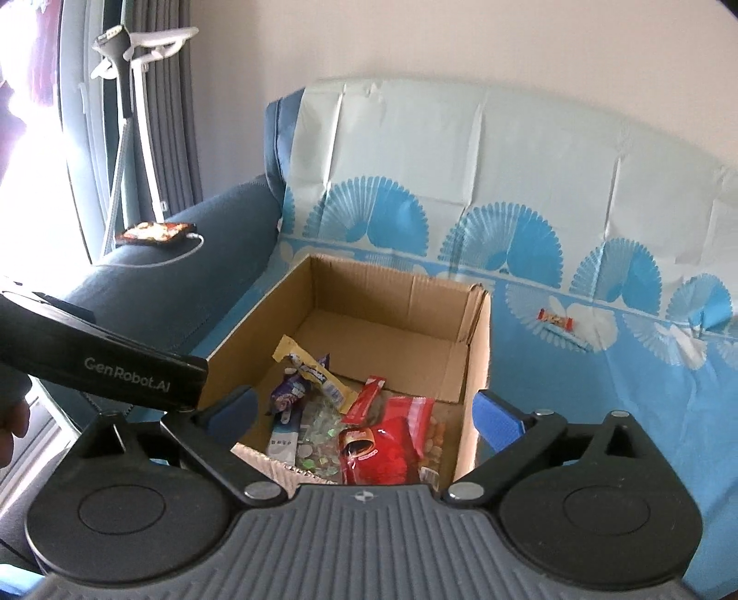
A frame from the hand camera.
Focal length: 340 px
How far is the open cardboard box at (392, 296) away from the red bag at (392, 439), in millimetres? Digits only.
243
The open cardboard box at (392, 296) and the spot at pixel (91, 357): which one is nearer to the camera?
spot at pixel (91, 357)
Find the distance between the spot at pixel (144, 215) and the camera. (in millimetres) Digits only.
847
delta depth the spot at pixel (600, 153) vs the red bag at (392, 439), in millimetres? Digits only.
208
Checking: how far is the blue patterned cover at (599, 393) from my camera right now, in millimetres? Digits only.
467
Give the depth of the spot at pixel (91, 287) relative to the camera. (in millimetres) Digits only.
383
